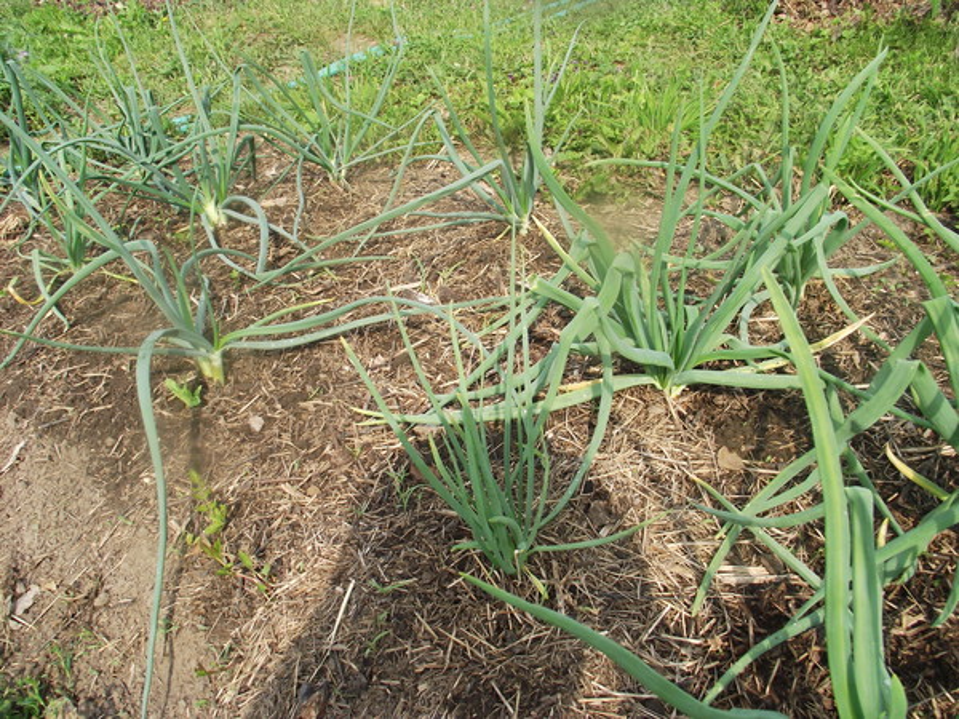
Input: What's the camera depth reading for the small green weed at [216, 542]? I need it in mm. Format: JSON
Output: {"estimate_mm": 738}
